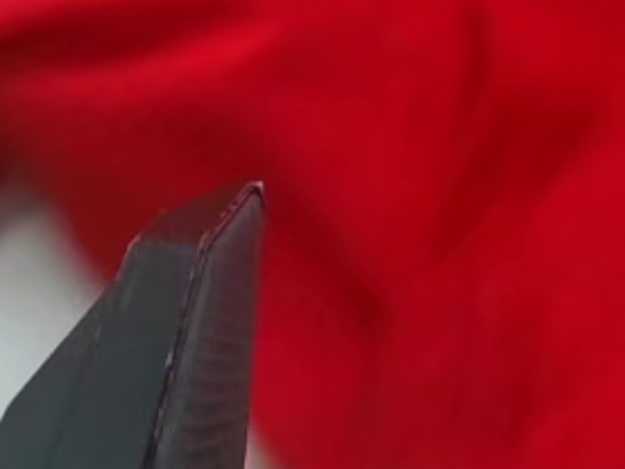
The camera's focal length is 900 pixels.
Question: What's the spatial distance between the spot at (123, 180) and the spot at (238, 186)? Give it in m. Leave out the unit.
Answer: 0.058

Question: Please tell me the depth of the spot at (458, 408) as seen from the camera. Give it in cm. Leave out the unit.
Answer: 12.8

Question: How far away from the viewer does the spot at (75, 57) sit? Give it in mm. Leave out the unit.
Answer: 152

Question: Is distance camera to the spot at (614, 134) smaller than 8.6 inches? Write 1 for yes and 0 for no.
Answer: 1

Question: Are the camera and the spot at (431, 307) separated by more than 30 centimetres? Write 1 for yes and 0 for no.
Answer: 0

